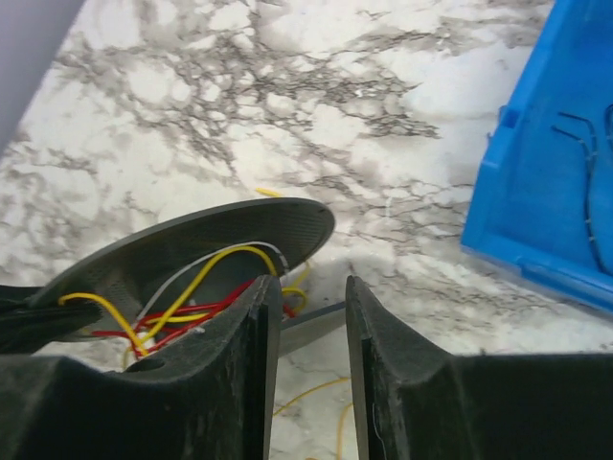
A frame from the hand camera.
How far is pixel 126,205 from where the picture was taken?
0.473 metres.

What's the z-distance of the blue bin at 532,182 from the camera?
0.312 metres.

what is distance between pixel 126,205 and the blue bin at 532,182
0.408 metres.

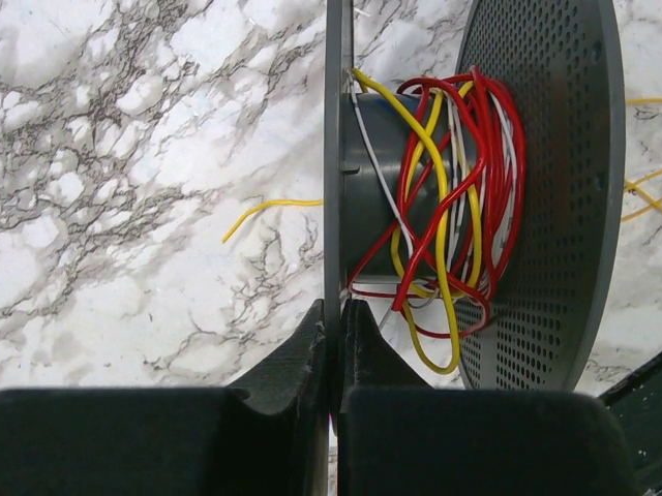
How far is the spool at 338,155 from where the picture was taken?
0.104 metres.

What's the z-distance of pixel 236,468 from the camera?
0.037 metres.

what is distance between the spool at 338,155 and pixel 168,207
0.262 metres.

